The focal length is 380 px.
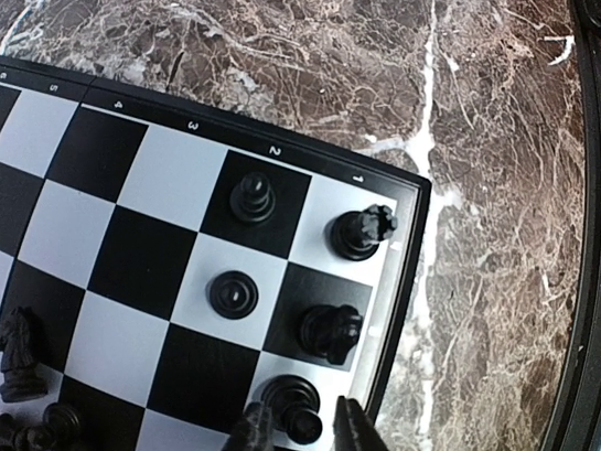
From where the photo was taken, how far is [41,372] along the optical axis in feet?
0.34

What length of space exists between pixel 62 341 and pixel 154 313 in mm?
37

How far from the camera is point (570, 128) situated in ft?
0.61

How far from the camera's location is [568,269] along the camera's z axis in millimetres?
166

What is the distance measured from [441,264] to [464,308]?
0.02 metres

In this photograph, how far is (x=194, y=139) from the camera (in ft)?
0.43

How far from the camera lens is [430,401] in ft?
0.47

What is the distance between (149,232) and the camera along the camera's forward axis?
121 mm

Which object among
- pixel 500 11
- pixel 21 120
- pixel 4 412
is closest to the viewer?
pixel 4 412

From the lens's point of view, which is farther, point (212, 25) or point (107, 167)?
point (212, 25)

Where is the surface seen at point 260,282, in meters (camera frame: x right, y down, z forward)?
(-0.013, 0.019, 0.124)

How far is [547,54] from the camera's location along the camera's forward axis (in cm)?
19.5

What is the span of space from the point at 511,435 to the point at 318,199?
14.7 cm

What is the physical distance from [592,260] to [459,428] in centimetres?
12.1

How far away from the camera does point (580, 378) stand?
6.13 inches

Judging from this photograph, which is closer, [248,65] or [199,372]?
[199,372]

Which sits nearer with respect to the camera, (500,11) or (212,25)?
(212,25)

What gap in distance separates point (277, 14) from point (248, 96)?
0.164 ft

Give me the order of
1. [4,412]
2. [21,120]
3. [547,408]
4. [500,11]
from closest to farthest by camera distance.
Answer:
[4,412]
[21,120]
[547,408]
[500,11]

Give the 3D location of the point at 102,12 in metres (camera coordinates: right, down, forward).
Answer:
(-0.100, -0.106, 0.151)

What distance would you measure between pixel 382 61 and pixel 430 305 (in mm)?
115

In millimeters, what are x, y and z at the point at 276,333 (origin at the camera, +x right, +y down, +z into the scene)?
(-8, 36, 122)

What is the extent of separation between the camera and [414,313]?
148 mm
